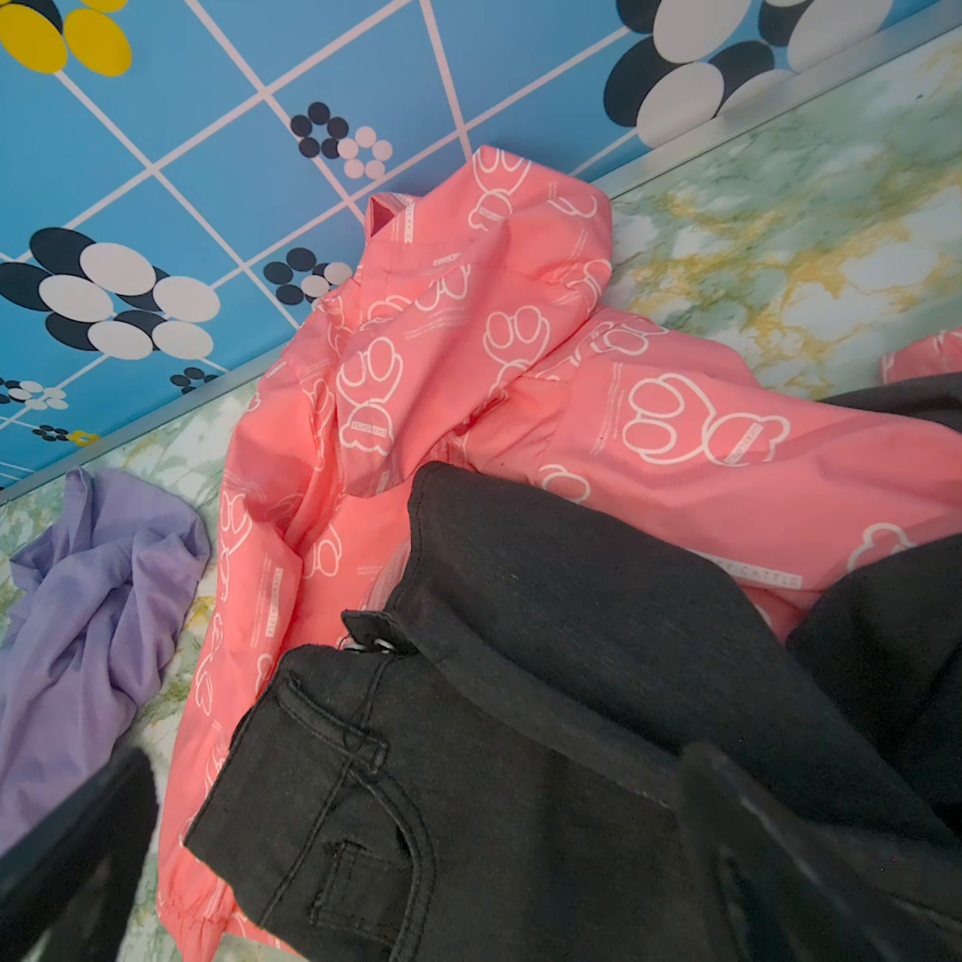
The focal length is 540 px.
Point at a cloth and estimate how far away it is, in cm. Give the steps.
Location: (110, 572)
Edges: (2, 644), (148, 700)
Size in the image = √((148 − 2)² + (700 − 644)²) = 156 px
Real size ≈ 13.8 cm
Depth = focal length × real size / size in the image = 540 × 13.8 / 156 = 47.8 cm
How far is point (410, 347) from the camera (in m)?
0.308
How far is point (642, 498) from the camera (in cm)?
24.9
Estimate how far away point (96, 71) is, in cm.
31.4
